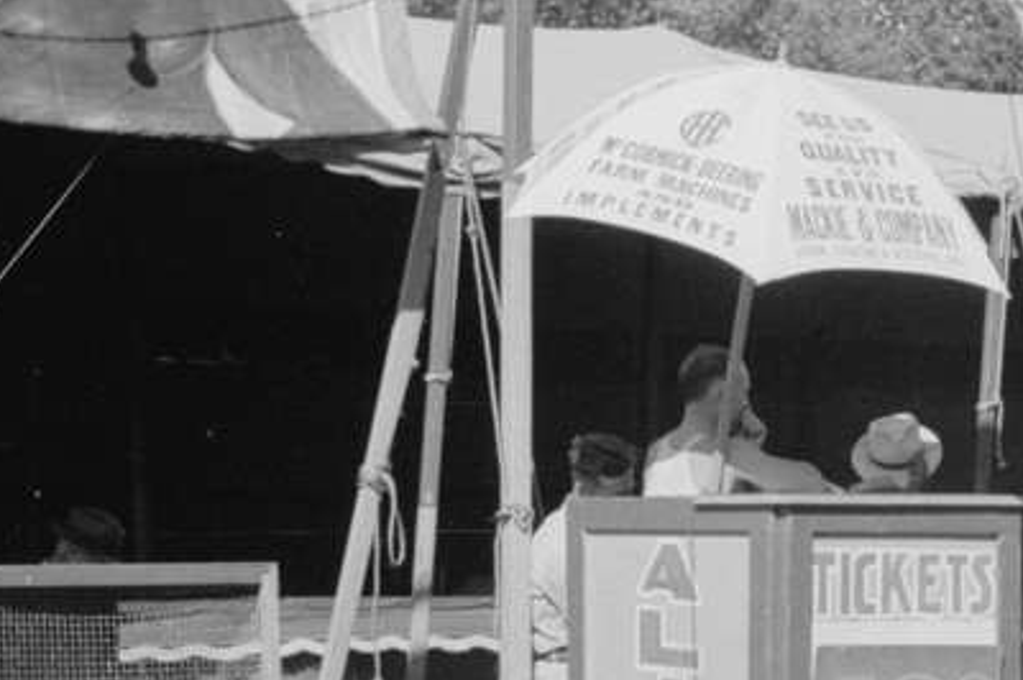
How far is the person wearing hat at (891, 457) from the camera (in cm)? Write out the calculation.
Opposite edges: (850, 453), (943, 452)
Actual span ≈ 32.5 cm
Span in the image = √((943 - 850)² + (453 - 452)²) = 93 px
Focal length ≈ 3250 px
Depth = focal length · actual span / span in the image = 3250 · 32.5 / 93 = 1135.8 cm
